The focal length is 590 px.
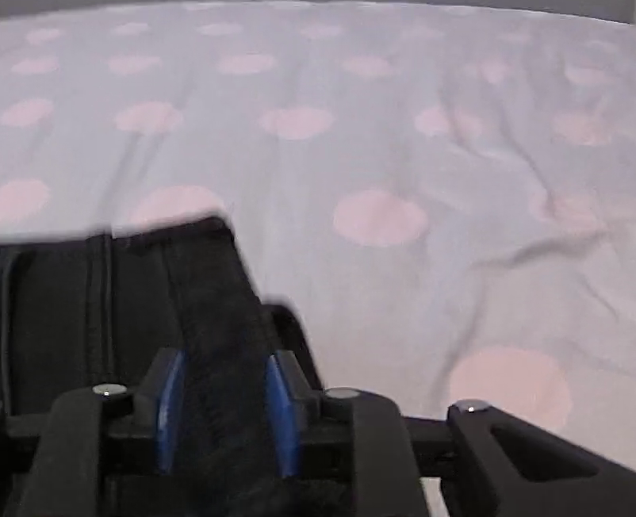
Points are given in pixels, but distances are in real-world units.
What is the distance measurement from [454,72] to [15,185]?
1.592 feet

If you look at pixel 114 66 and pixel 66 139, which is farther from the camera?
pixel 114 66

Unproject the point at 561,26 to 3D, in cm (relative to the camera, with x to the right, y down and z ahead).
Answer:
(40.3, -35.9, 84.7)

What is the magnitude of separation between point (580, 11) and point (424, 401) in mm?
1654

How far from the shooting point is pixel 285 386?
4.44 inches

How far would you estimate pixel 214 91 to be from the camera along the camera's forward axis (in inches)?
23.62

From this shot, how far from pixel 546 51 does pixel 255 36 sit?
40.1cm

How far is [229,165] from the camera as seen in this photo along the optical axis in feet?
1.56

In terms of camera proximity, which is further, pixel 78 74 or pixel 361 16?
pixel 361 16

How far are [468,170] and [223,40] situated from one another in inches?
16.99

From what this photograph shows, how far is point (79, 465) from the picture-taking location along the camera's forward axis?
70 mm

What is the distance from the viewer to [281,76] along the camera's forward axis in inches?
24.95

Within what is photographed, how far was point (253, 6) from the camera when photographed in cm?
88.8

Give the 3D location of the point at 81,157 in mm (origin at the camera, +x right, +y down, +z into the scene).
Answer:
(-205, -88, 484)

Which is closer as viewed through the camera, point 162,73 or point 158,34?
point 162,73

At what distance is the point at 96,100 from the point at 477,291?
442 millimetres

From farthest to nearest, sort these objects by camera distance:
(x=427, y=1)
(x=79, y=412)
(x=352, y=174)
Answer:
(x=427, y=1) > (x=352, y=174) > (x=79, y=412)

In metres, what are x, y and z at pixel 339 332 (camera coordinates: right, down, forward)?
(0.013, 0.041, 0.331)

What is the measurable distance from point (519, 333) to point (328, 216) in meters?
0.16

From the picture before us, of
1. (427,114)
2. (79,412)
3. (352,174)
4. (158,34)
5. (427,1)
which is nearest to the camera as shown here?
(79,412)

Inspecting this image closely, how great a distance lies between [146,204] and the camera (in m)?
0.42

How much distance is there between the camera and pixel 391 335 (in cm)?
32.9

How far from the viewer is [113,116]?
548mm
